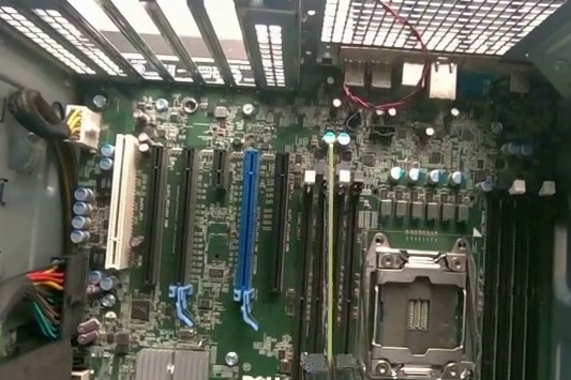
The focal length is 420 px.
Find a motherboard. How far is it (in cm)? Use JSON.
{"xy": [260, 233], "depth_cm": 28.1}
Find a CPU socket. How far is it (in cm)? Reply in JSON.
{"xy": [418, 301], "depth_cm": 27.9}
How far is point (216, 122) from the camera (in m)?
0.285
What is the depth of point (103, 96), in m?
0.283
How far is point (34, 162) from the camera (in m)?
0.241
